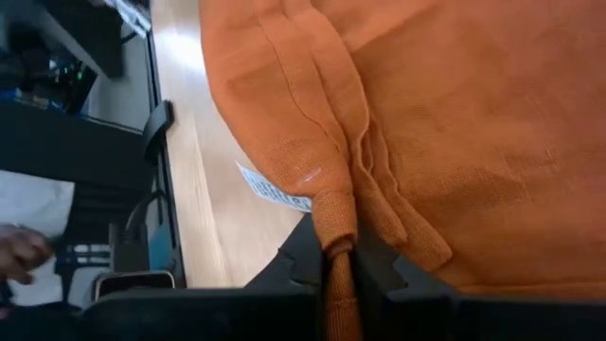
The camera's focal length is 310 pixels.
Expressed in the hand's own frame, the displacement to the cloth at (333, 213) is 0.002 metres left, 0.013 metres up and 0.017 metres back.
